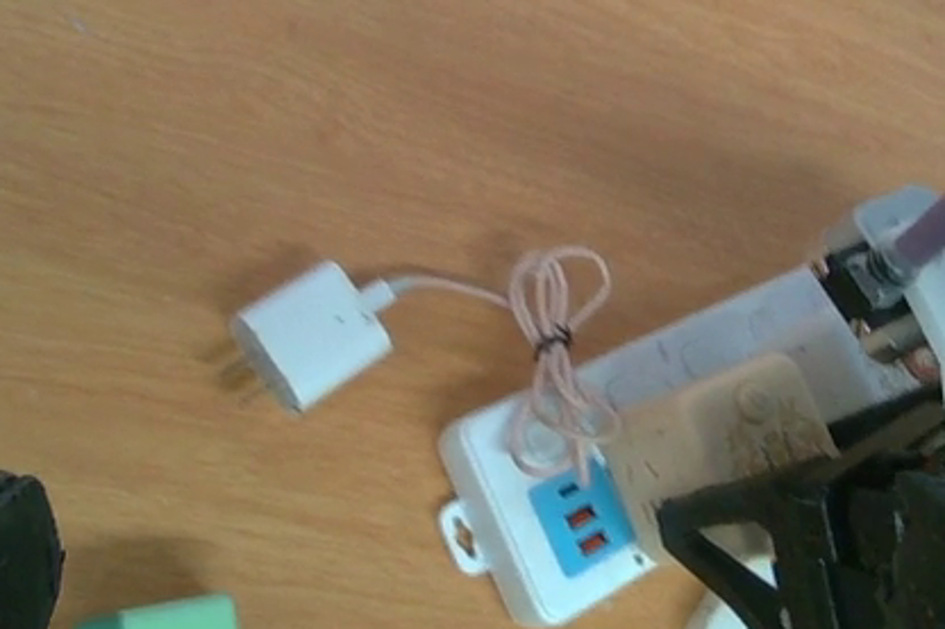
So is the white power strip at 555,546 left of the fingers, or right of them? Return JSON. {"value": "right"}
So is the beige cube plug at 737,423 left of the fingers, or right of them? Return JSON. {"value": "right"}
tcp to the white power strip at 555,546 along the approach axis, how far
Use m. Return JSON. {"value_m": 0.162}
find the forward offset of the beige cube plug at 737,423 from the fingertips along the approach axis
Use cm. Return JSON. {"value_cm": 16.3}
